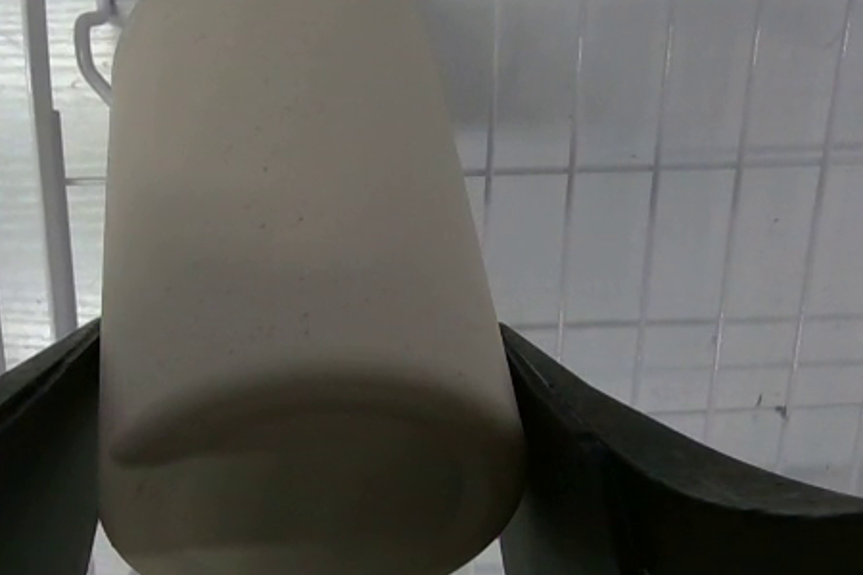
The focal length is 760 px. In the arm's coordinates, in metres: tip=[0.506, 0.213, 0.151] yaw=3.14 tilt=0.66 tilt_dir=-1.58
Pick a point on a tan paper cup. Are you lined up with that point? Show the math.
Tan paper cup: pixel (302, 271)
Where the gripper would land if lowered vertically: (299, 338)
Gap right in the image ≈ 0.002 m
Gap up in the image ≈ 0.024 m
Image right, in the arm's axes = (cos(yaw), sin(yaw)) = (cos(3.14), sin(3.14)) = (-1.000, 0.002)
Image up, in the arm's axes = (-sin(yaw), cos(yaw)) = (-0.002, -1.000)
Move = gap right × image right + gap up × image up = 0.002 × (-1.000, 0.002) + 0.024 × (-0.002, -1.000) = (-0.002, -0.024) m
Goal = tip + move = (0.506, 0.213) + (-0.002, -0.024) = (0.504, 0.189) m
Length of the move = √((-0.002)² + (-0.024)²) = 0.024 m
Lined up (within 0.02 m)? 0.024 ≥ 0.02, so no
